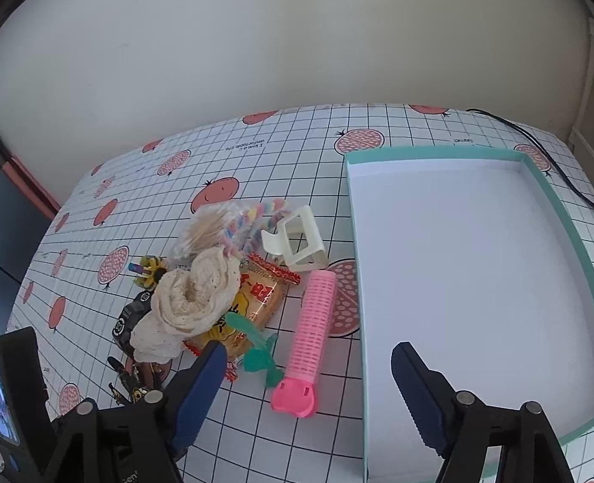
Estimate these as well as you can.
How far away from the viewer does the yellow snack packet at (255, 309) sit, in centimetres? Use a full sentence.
The estimated depth of the yellow snack packet at (255, 309) from the camera is 19.2 cm.

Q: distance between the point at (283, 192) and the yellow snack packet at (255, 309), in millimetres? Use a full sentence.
The point at (283, 192) and the yellow snack packet at (255, 309) sit about 151 mm from each other.

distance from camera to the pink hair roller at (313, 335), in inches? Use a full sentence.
The pink hair roller at (313, 335) lies at roughly 6.6 in from the camera.

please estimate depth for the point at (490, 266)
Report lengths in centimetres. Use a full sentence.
Seen from the camera, the point at (490, 266) lies at a depth of 18.1 cm.

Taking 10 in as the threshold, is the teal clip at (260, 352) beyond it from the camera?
no

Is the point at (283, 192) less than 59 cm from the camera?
yes

